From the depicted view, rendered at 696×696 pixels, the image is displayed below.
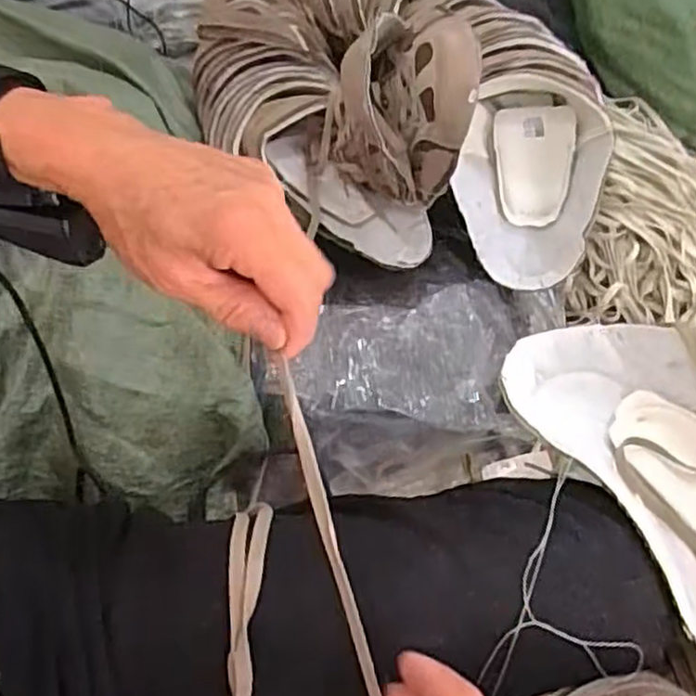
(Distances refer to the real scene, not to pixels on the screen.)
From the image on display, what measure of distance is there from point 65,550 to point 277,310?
0.596ft

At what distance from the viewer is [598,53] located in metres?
0.86

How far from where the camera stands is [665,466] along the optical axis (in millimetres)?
423

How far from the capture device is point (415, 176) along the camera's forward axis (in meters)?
0.66

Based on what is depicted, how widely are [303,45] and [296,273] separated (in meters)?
0.56

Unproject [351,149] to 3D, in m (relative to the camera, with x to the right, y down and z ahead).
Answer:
(0.005, -0.199, 0.683)

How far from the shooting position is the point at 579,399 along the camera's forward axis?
45.4 centimetres

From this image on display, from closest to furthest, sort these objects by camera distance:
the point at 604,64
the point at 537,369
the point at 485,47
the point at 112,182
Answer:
the point at 112,182 < the point at 537,369 < the point at 485,47 < the point at 604,64

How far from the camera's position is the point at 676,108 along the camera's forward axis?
0.85 meters

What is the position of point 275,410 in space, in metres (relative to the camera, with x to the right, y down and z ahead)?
(-0.069, 0.057, 0.699)

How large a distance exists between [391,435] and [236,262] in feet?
1.43

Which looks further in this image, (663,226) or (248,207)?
(663,226)

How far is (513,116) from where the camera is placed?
76.3 centimetres

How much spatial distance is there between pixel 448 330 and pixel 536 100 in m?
0.28

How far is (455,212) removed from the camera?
73.9 cm

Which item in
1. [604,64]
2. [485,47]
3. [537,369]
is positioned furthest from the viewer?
[604,64]

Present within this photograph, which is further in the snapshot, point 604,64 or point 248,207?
point 604,64

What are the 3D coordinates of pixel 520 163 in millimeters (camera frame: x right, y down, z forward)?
(191, -206, 753)

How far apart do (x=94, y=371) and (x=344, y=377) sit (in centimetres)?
23.1

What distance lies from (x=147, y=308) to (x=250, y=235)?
0.41 meters

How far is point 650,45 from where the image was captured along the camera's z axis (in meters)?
0.82

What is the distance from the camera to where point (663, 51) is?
0.82m
